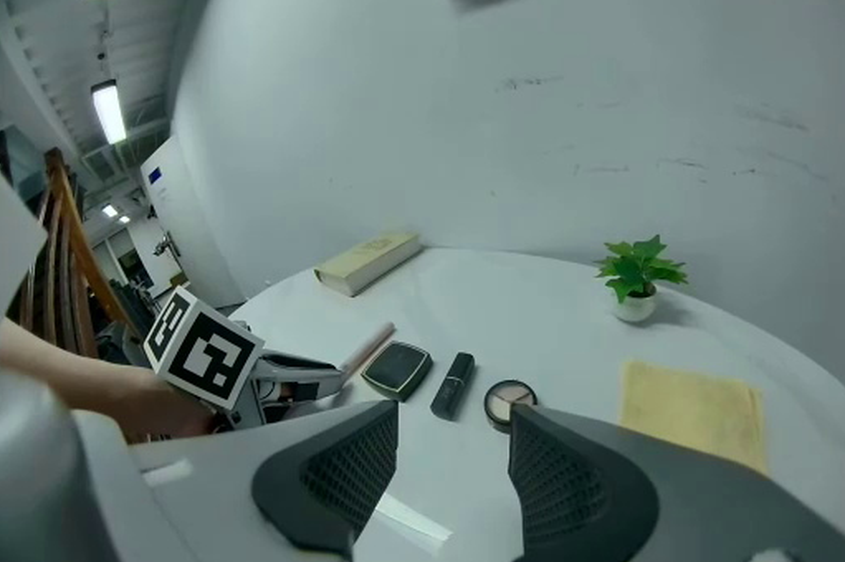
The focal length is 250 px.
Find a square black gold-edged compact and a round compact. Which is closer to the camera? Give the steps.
Square black gold-edged compact: pixel (397, 371), depth ≈ 27.3 cm
Round compact: pixel (508, 394), depth ≈ 22.9 cm
Comparison: 22.9 < 27.3
Closer to the camera: round compact
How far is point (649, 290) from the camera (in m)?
0.269
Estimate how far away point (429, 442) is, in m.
0.215
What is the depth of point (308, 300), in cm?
50.9
